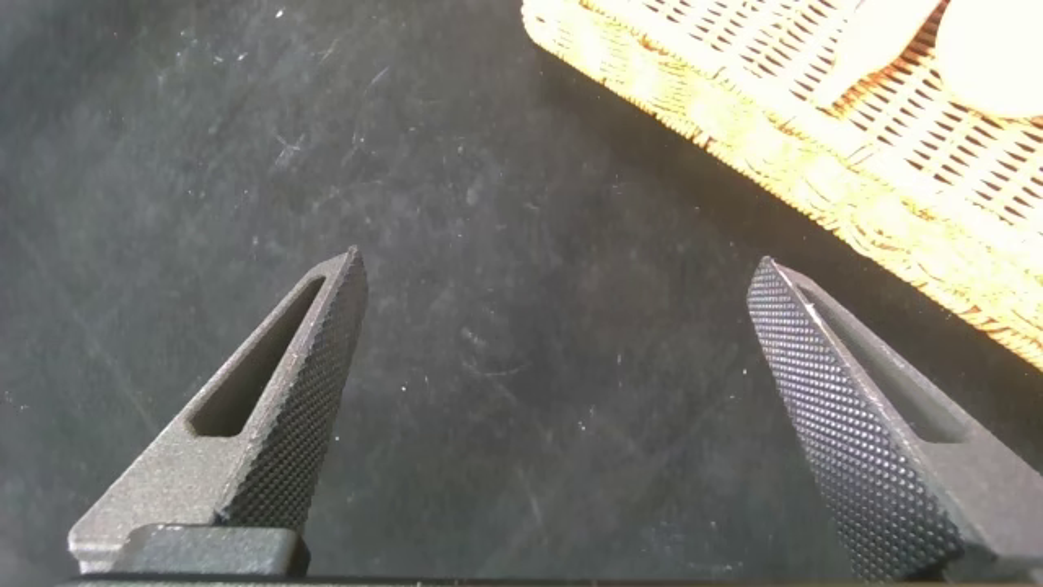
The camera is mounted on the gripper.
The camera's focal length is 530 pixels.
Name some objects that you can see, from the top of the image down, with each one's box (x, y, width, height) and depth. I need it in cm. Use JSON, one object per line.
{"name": "yellow wicker basket", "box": [523, 0, 520, 370], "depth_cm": 16.6}
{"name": "white round object", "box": [935, 0, 108, 117], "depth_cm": 20.8}

